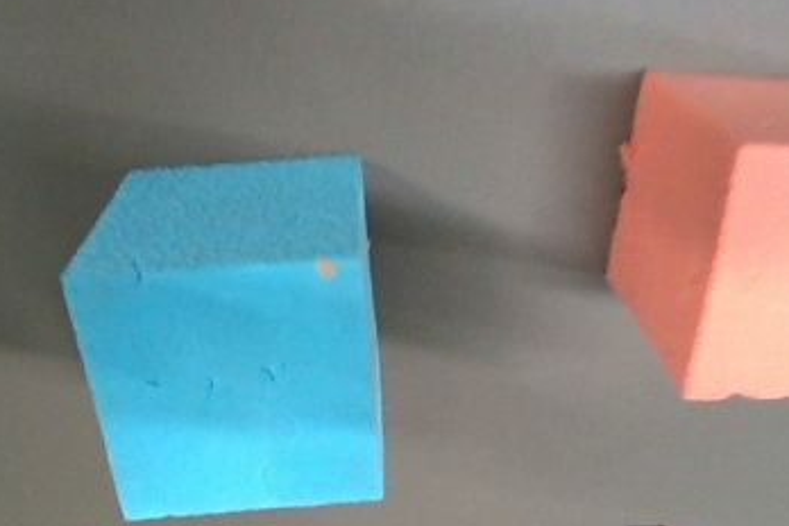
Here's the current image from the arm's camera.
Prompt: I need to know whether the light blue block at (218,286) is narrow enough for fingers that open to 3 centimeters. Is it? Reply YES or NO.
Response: NO.

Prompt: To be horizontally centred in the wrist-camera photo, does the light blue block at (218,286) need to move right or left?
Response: Right.

